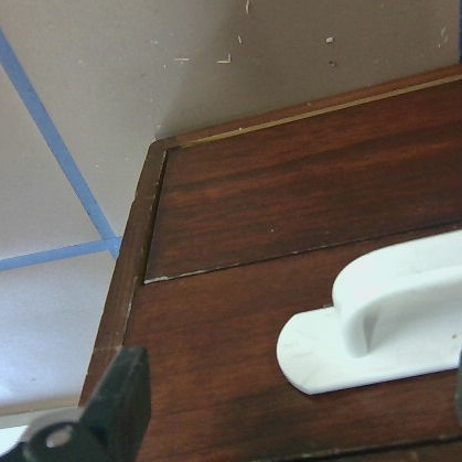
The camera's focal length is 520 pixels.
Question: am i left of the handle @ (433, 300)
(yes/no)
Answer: yes

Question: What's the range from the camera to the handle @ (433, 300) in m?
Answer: 0.159

